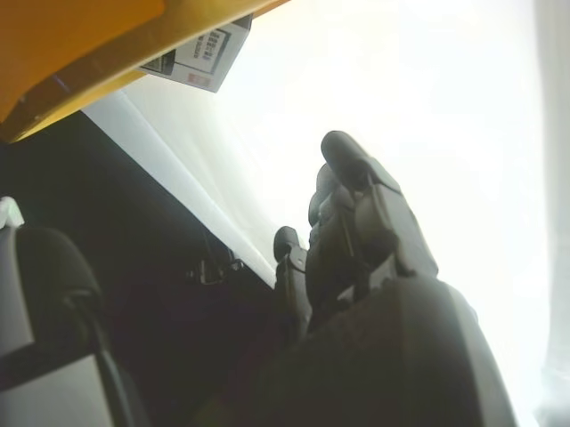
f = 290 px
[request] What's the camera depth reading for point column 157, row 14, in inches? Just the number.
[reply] 4.2
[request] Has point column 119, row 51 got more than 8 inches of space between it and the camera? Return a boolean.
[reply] false
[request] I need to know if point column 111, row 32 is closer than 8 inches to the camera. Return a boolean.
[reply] true
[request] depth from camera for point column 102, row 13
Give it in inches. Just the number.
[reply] 4.2
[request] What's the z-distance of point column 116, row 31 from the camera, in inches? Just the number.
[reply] 4.2
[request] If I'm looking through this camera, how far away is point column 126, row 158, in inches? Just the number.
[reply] 18.3
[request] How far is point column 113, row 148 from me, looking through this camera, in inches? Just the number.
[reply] 17.9
